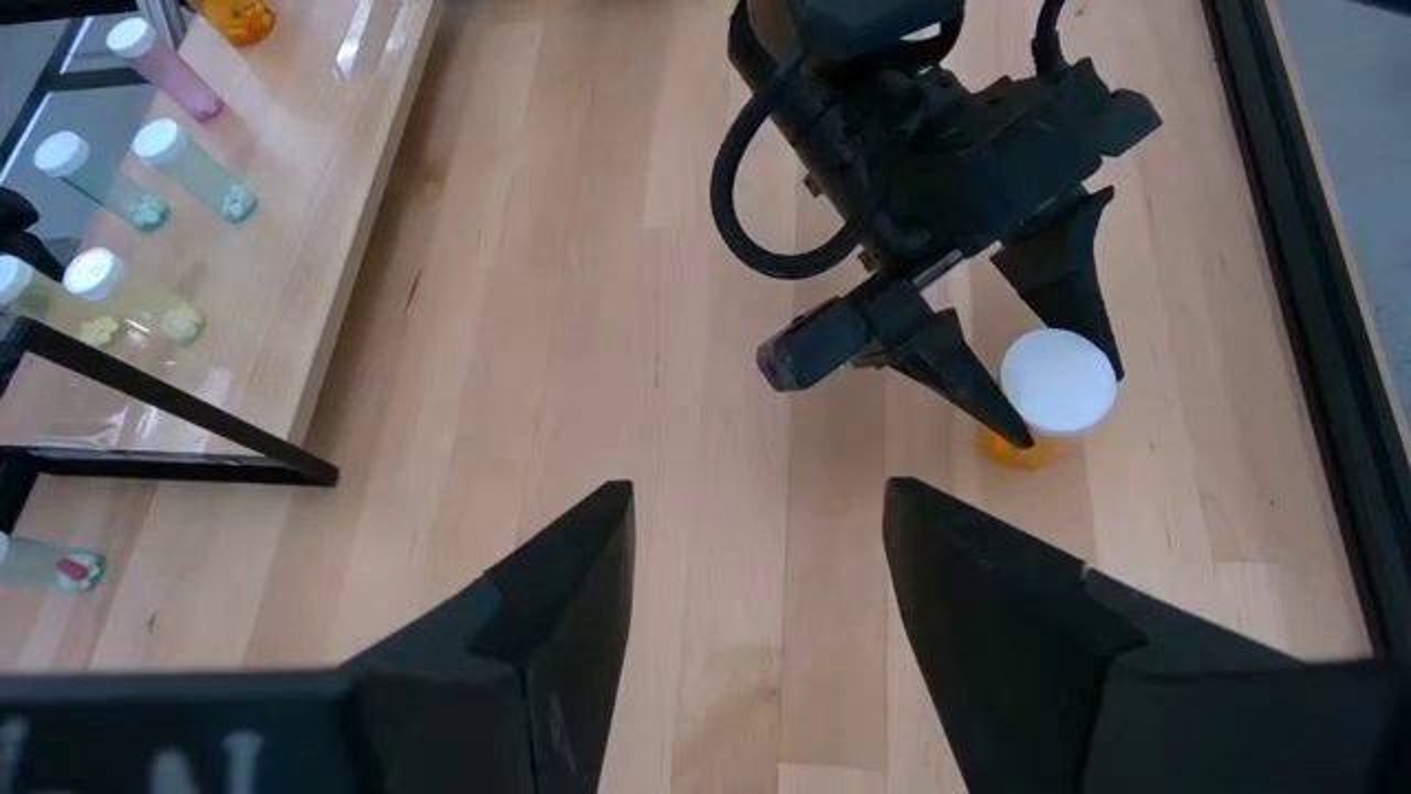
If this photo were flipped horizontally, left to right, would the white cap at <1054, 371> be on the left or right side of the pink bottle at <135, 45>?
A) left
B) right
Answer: A)
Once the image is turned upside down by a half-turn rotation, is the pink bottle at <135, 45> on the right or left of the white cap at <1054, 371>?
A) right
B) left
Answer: A)
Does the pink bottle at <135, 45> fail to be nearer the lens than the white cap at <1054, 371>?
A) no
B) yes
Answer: B)
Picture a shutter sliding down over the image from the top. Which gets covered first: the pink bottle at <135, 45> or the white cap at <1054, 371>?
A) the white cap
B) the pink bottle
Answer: B)
